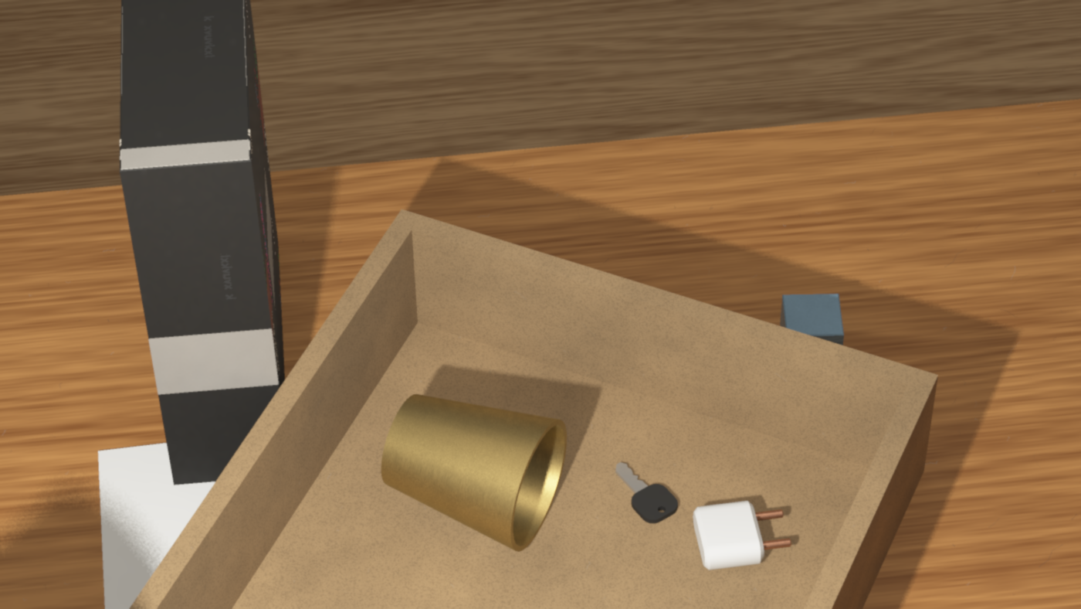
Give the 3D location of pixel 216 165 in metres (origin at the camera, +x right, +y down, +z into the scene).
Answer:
(-0.149, -0.064, 1.219)

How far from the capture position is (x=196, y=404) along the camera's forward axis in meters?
1.336

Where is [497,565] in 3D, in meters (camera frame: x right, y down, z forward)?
(-0.022, 0.132, 1.341)

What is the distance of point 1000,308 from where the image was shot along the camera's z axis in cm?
146.4

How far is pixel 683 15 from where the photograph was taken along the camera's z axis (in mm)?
2948

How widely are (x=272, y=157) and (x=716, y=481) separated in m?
1.489

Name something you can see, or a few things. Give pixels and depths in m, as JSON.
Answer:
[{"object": "plug", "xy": [733, 534], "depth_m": 1.332}, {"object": "cup", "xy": [477, 464], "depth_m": 1.308}]

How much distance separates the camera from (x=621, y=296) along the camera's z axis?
1.371 meters

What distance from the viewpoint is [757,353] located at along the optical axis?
135.7cm

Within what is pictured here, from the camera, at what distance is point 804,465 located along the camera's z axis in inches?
54.48

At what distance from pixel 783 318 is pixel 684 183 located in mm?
134

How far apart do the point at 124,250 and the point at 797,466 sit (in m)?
0.406

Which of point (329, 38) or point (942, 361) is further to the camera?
point (329, 38)

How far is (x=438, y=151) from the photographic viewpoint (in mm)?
2801

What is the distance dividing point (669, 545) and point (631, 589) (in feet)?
0.113

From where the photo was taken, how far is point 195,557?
1.260m

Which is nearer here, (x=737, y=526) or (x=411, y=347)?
(x=737, y=526)

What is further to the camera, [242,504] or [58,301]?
[58,301]
